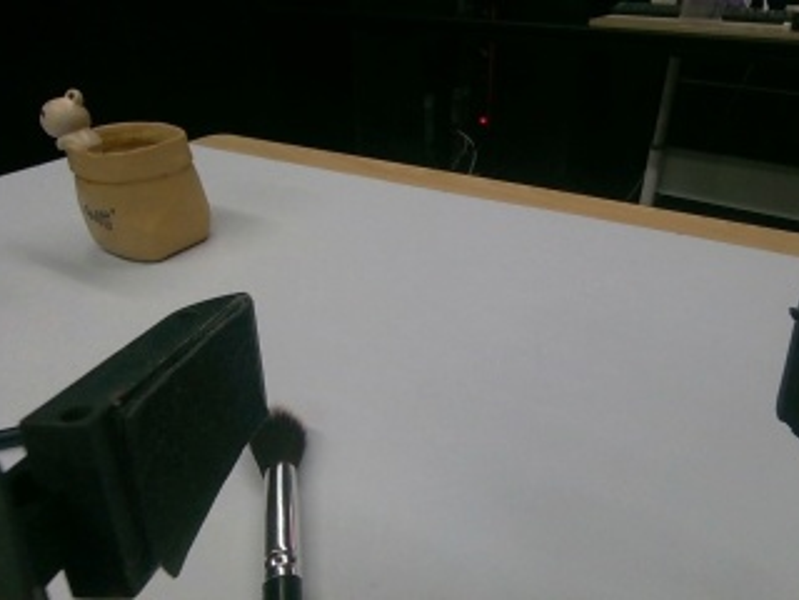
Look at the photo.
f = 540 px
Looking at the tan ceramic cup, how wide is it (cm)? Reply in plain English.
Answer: The physical width of the tan ceramic cup comes out to 8 cm.
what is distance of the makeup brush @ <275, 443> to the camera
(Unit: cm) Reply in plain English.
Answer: The distance between the lens and the makeup brush @ <275, 443> is 21 cm.
